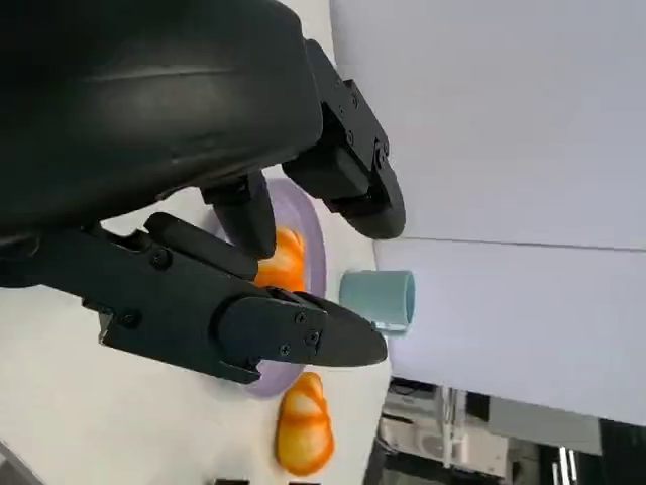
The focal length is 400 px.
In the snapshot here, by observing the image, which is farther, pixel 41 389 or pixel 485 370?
pixel 485 370

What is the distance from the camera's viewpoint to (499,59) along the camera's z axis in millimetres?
466

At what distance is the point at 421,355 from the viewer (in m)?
0.829

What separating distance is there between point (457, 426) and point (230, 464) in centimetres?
145.5

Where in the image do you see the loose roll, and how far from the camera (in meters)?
(303, 429), 0.411 meters

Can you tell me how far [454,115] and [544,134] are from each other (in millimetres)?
113

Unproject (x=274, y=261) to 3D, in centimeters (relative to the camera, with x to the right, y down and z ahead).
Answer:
(-4.5, 1.4, 32.8)

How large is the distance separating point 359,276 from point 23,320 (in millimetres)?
431

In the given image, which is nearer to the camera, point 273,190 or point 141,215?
point 141,215

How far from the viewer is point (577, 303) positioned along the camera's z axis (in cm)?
59.6

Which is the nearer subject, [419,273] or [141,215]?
[141,215]

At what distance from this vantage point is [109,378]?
0.234 m

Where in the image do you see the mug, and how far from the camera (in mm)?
(379,297), 548 mm

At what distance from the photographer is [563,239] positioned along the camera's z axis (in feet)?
1.809

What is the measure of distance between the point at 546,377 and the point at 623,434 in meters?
3.642

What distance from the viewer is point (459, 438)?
1.602 meters

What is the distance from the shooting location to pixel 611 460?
3.402 m

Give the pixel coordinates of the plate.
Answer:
(310, 227)

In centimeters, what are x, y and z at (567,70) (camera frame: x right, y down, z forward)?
(26.9, -19.6, 44.2)

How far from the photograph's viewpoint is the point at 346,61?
0.550 metres
